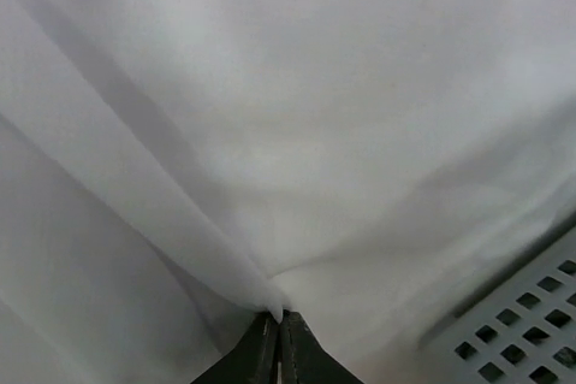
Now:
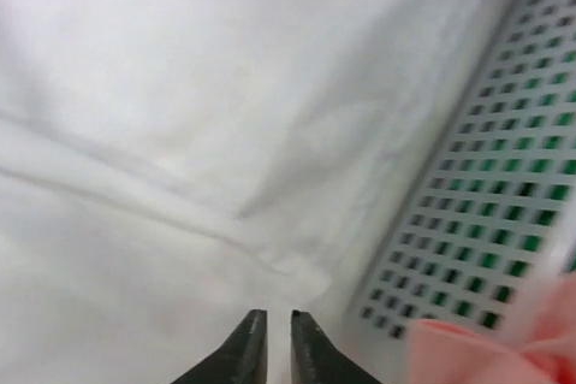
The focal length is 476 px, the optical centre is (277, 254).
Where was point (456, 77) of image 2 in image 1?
out of view
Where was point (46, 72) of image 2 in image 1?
out of view
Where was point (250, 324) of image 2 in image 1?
on the gripper
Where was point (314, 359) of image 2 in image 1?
on the gripper
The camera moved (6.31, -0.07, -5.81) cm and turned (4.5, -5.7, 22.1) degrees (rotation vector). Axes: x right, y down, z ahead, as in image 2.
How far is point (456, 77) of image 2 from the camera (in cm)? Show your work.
In image 1: out of view, so can't triangulate
Estimated depth ≈ 24.7 cm
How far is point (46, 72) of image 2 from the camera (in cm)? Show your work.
In image 1: out of view, so can't triangulate
Estimated depth ≈ 15.2 cm
